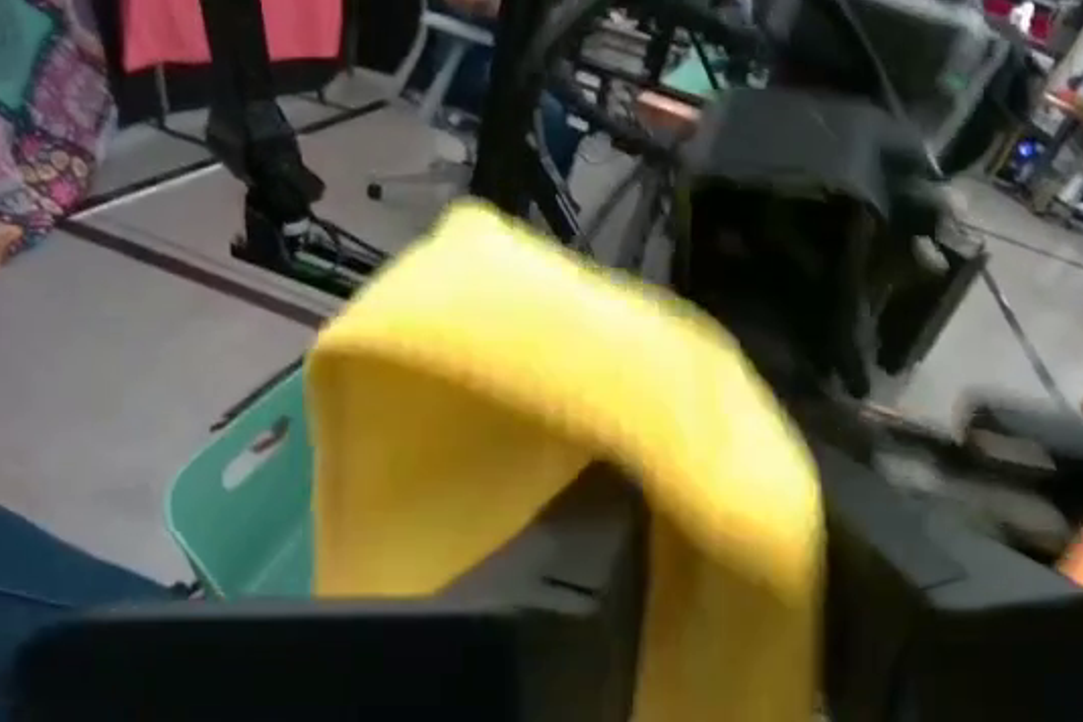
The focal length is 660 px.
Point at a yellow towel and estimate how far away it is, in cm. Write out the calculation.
Position in the image: (510, 366)
Opposite edges: (309, 363), (820, 565)
Apparent size = √((820 - 309)² + (565 - 363)²) = 549 px
Real size ≈ 7.7 cm
Distance from the camera = focal length · real size / apparent size = 660 · 7.7 / 549 = 9.3 cm
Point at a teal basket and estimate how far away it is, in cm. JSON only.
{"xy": [240, 522], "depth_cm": 41.2}
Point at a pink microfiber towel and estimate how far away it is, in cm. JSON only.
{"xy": [293, 31], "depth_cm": 310.8}
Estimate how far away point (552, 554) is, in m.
0.065
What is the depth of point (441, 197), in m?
2.810
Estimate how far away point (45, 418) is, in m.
1.450
